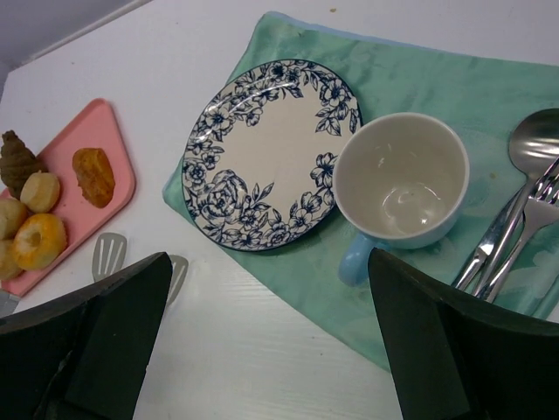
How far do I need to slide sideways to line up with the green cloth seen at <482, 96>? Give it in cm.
Right by 17.8 cm
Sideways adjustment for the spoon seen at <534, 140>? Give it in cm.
Right by 19.9 cm
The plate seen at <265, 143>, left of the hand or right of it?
Left
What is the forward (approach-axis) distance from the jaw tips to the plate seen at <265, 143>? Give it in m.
0.221 m
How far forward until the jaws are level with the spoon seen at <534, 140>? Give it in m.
0.126 m
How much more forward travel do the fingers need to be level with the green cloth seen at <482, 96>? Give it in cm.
18.1 cm
